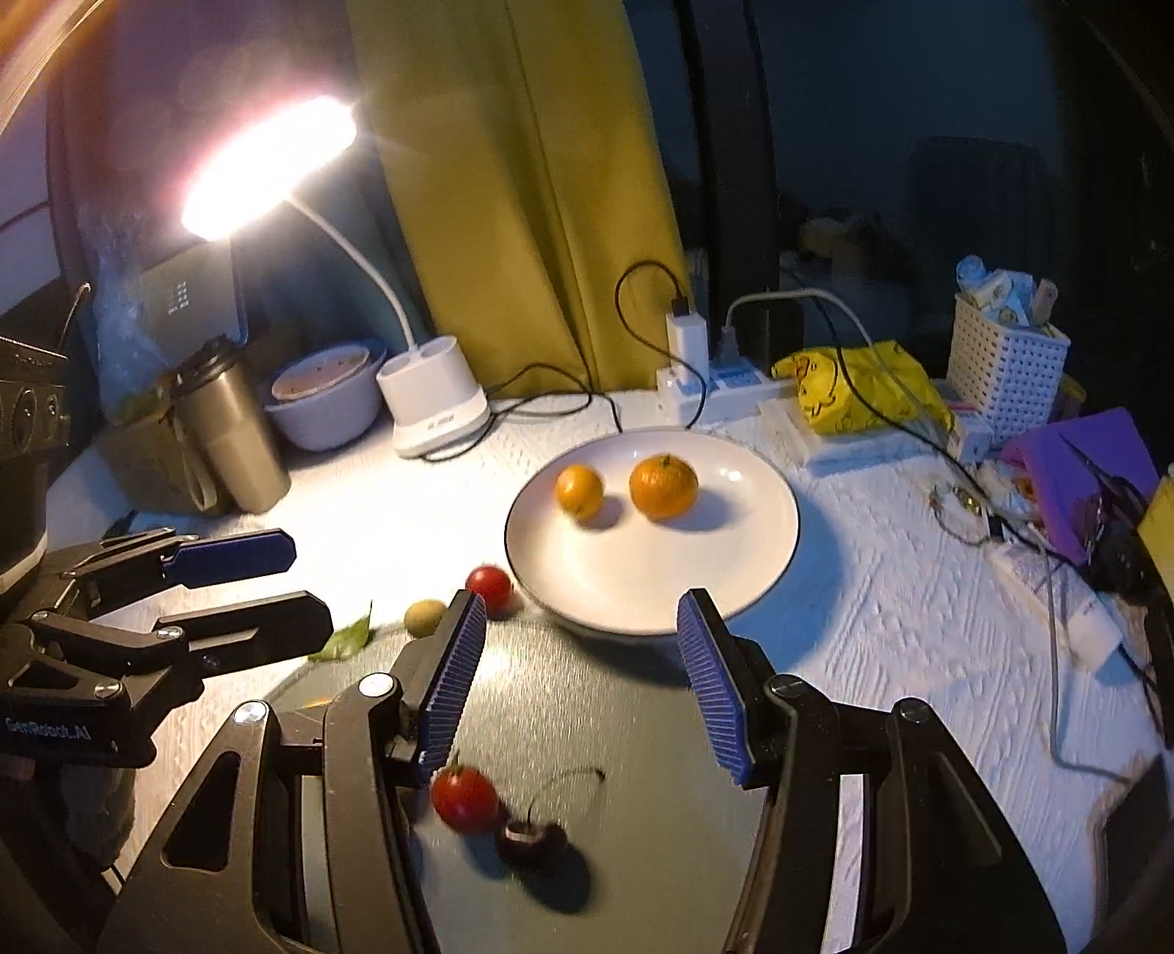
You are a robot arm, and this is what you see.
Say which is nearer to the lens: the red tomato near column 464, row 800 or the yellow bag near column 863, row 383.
red tomato
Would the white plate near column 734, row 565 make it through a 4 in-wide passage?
Nope.
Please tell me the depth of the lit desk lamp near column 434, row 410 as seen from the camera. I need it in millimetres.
436
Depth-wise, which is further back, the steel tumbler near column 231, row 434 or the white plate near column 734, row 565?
steel tumbler
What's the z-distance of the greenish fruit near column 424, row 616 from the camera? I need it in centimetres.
23.1
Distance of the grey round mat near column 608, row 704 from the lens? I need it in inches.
7.8
